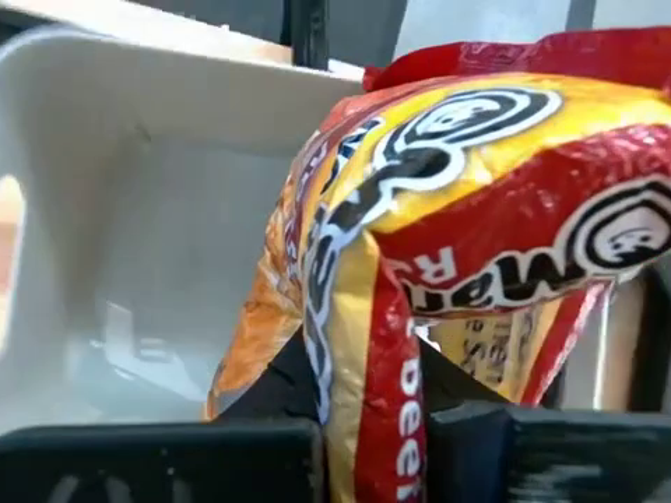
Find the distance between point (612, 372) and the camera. ~0.237 m
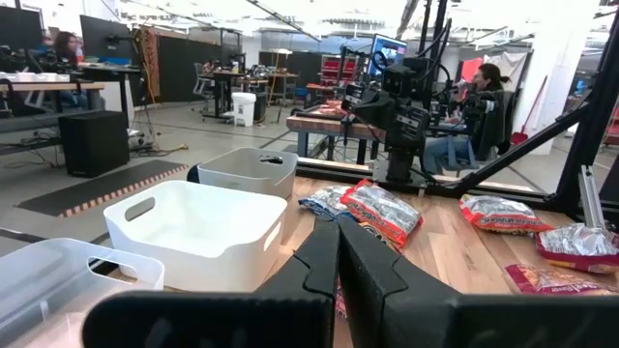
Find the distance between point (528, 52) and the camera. ~4.742 m
